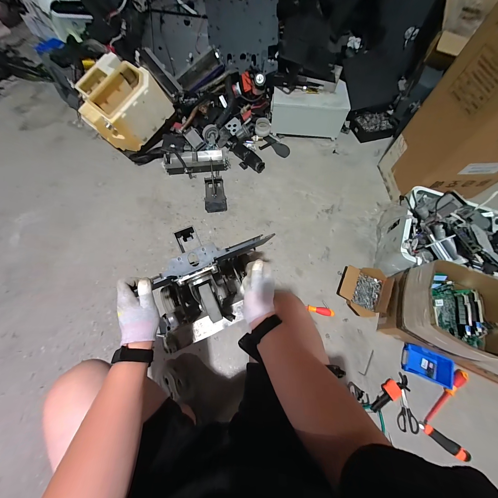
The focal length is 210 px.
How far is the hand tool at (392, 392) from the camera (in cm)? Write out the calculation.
Edges: (369, 405), (407, 382)
Actual size parallel to the image plane ≈ 16.4 cm
Apparent size = √((407 - 369)² + (405 - 382)²) = 44 px
Depth = focal length · actual size / apparent size = 210 · 16.4 / 44 = 78.3 cm
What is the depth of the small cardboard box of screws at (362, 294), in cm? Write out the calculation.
Edges: (339, 283), (390, 299)
Actual size parallel to the image plane ≈ 22.7 cm
Apparent size = √((390 - 339)² + (299 - 283)²) = 53 px
Depth = focal length · actual size / apparent size = 210 · 22.7 / 53 = 89.9 cm
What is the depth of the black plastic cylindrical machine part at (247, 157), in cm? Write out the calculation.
Edges: (232, 144), (261, 172)
Actual size parallel to the image plane ≈ 23.1 cm
Apparent size = √((261 - 232)² + (172 - 144)²) = 40 px
Depth = focal length · actual size / apparent size = 210 · 23.1 / 40 = 121.3 cm
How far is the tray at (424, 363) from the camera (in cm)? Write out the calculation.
Edges: (401, 354), (454, 376)
Actual size parallel to the image plane ≈ 21.5 cm
Apparent size = √((454 - 401)² + (376 - 354)²) = 57 px
Depth = focal length · actual size / apparent size = 210 · 21.5 / 57 = 79.2 cm
